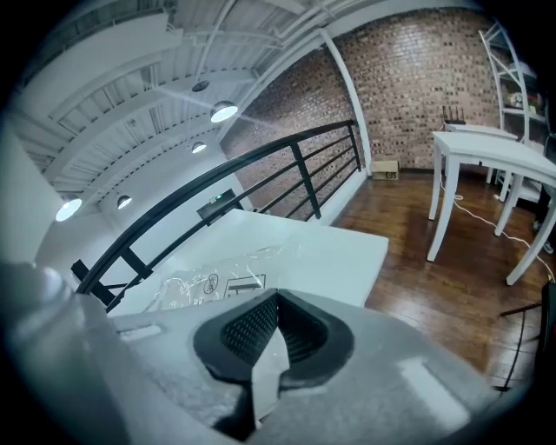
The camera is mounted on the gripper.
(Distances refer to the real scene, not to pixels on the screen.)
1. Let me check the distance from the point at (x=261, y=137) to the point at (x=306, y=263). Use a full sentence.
The straight-line distance between the point at (x=261, y=137) and the point at (x=306, y=263) is 408.0 cm.
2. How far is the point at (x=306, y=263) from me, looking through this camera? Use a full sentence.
From the viewpoint of this photo, the point at (x=306, y=263) is 19.1 cm away.
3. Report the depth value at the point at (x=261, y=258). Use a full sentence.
Along the camera's viewing axis, the point at (x=261, y=258) is 24.4 cm out.
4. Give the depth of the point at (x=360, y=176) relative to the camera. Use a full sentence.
Seen from the camera, the point at (x=360, y=176) lies at a depth of 182.2 cm.
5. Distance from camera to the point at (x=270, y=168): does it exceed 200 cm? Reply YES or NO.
YES.
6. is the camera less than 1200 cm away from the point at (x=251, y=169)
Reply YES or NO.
YES.
